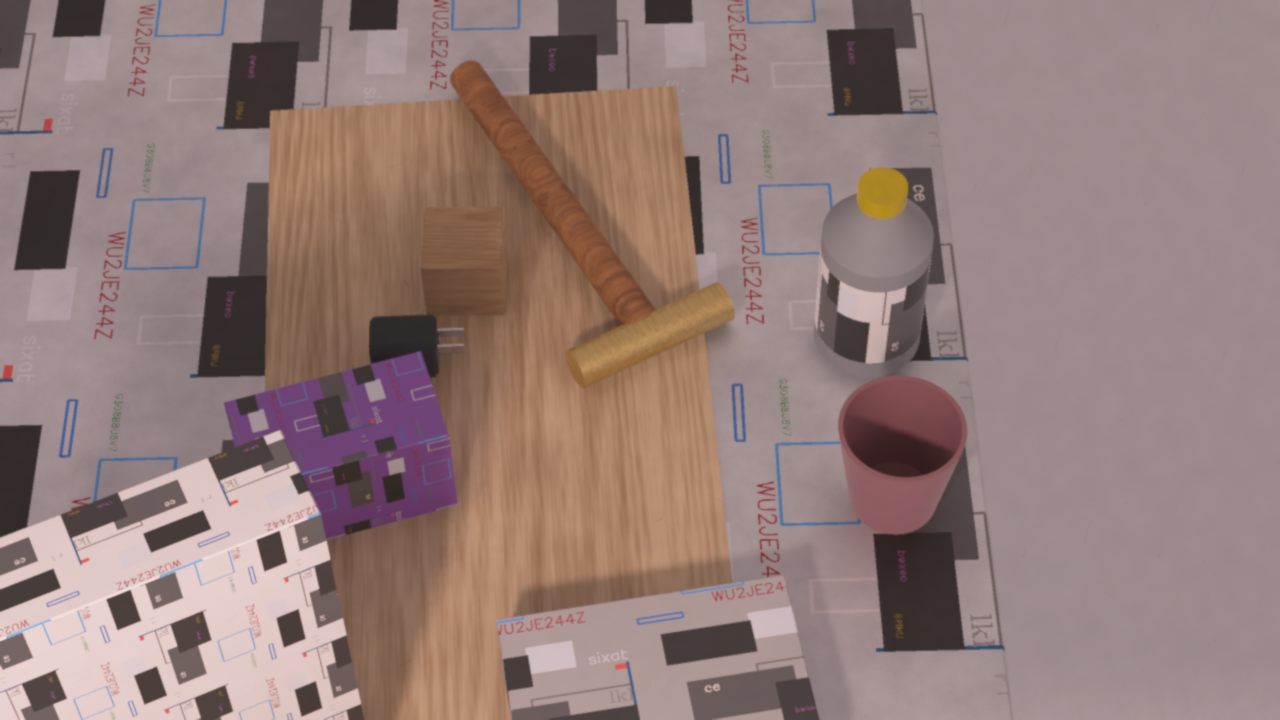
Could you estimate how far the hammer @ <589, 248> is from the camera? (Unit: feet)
Estimated at 5.2 feet.
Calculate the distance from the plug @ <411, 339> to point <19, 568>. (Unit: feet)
~1.4 feet
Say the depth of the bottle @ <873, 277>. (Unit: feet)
4.8 feet.
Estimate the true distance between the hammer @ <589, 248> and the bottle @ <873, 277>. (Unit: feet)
approx 0.7 feet
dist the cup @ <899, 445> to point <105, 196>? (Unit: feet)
roughly 1.9 feet
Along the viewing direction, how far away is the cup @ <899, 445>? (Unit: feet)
Around 4.9 feet.
